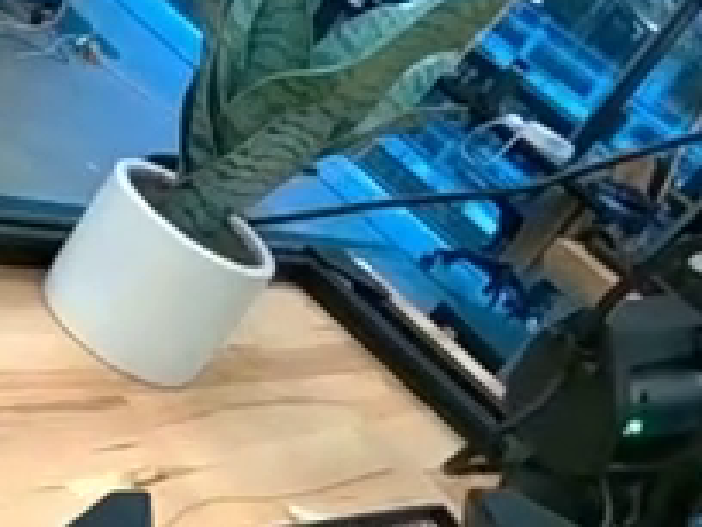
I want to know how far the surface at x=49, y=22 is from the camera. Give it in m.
4.448m
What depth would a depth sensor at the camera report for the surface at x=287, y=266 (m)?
0.837m
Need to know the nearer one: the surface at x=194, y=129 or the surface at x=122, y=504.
the surface at x=122, y=504
